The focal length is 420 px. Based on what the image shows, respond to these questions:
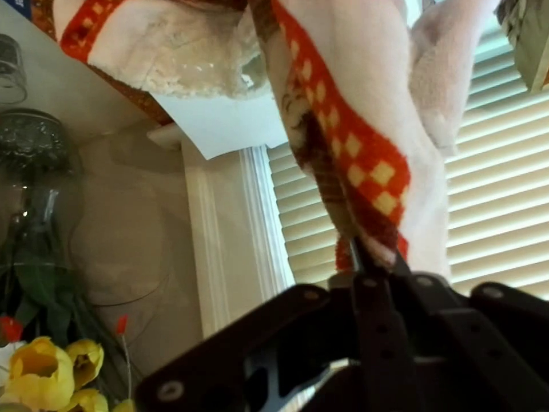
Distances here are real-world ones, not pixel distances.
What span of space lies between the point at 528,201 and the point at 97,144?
0.581m

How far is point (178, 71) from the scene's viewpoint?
317 mm

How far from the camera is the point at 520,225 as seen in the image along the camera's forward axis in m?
0.418

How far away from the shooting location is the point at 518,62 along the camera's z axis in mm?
418

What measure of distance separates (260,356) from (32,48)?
0.518 metres

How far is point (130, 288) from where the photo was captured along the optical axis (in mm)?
564

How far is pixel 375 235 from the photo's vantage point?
0.134 metres

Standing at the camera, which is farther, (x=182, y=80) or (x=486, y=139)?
(x=486, y=139)

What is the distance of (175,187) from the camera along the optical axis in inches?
22.82

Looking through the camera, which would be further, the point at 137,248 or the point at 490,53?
the point at 137,248

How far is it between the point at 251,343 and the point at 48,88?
0.557 metres

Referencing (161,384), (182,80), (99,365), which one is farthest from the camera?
(99,365)

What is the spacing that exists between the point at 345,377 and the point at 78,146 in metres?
0.654

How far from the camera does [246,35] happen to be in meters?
0.319

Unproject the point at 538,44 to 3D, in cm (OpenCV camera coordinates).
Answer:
(23.6, -14.4, 36.2)

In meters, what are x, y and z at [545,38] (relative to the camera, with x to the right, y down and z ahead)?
(0.231, -0.143, 0.346)

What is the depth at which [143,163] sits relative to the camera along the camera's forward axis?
611mm
